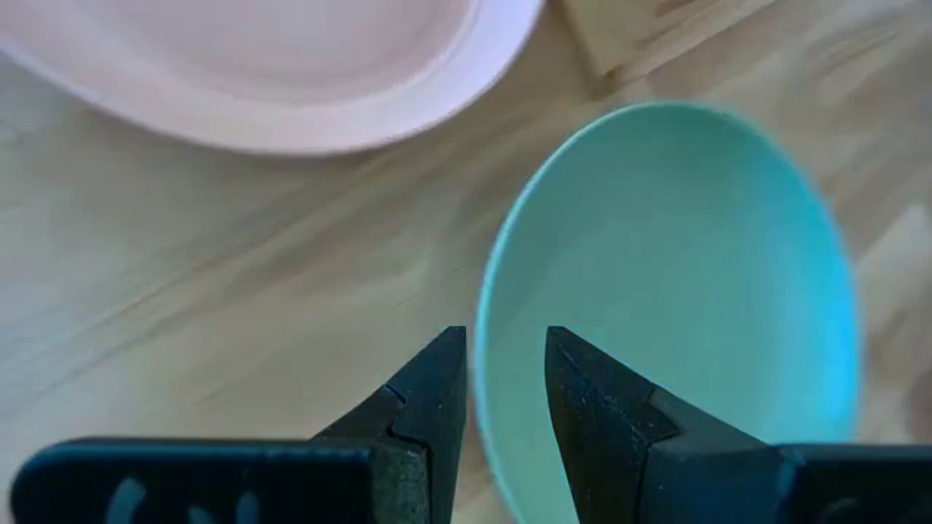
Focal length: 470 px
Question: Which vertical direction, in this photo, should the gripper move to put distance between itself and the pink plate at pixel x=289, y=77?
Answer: down

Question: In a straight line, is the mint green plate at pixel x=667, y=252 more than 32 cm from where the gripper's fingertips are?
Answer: no

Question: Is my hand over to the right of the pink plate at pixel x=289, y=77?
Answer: yes

